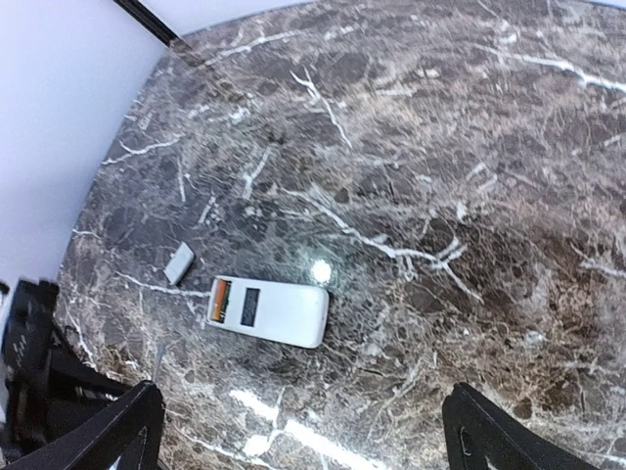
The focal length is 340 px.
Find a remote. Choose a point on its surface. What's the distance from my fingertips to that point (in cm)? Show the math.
Where the fingertips would meet: at (305, 406), depth ≈ 9.4 cm
Remote: at (279, 313), depth ≈ 29.4 cm
Ahead = object depth − fingertip depth = 29.4 − 9.4 = 20.0 cm
Right of the fingertips ≈ -2.2 cm
Down from the fingertips ≈ 1.8 cm
Straight-line distance = √(ahead² + right² + down²) = √(20.0² + (-2.2)² + 1.8²) = 20.2 cm
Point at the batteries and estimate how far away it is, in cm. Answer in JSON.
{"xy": [220, 301], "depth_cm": 33.8}
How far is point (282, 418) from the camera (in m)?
0.28
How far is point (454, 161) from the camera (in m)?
0.28
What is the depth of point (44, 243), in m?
0.61
